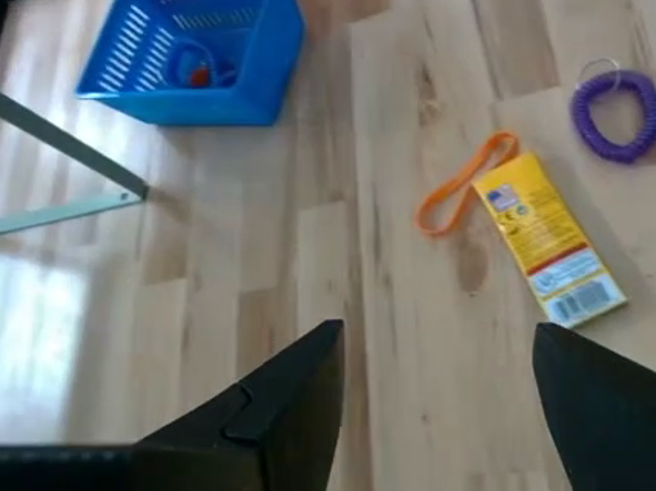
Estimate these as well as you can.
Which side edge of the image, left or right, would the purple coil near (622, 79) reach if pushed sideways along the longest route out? left
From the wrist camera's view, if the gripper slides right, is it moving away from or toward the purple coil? toward
